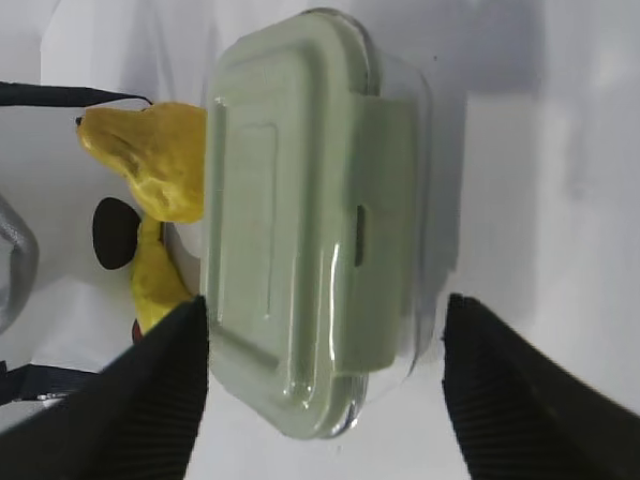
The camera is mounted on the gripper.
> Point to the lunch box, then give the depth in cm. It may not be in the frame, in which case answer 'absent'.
x=310, y=213, 16 cm
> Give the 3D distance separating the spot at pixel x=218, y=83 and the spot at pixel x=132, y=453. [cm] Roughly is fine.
16 cm
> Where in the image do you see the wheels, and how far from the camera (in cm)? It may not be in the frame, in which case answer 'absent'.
absent
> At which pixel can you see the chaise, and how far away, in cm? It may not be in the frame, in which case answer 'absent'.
absent
